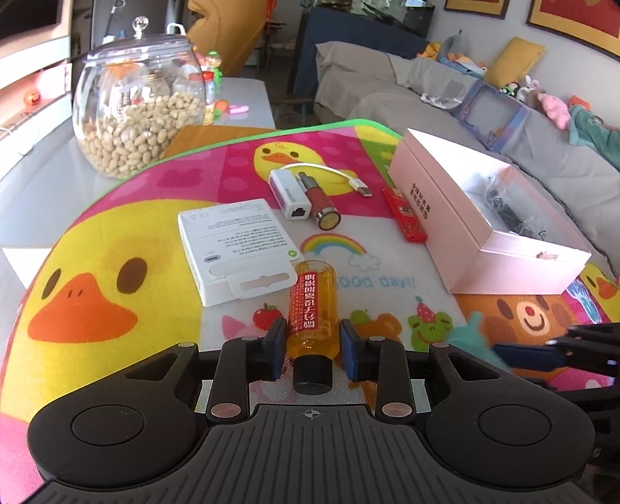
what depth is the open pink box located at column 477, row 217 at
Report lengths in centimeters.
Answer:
The depth is 19.4 cm.
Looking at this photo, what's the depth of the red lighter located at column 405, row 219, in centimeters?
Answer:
It's roughly 27.3 cm from the lens.
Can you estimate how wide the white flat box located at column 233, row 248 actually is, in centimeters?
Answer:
About 6.9 cm.
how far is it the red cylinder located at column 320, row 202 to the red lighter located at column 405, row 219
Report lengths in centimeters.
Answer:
Close to 8.9 cm.
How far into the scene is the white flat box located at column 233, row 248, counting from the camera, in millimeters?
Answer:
Maybe 177 mm.
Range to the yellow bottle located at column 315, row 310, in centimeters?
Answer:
The yellow bottle located at column 315, row 310 sits about 14.8 cm away.
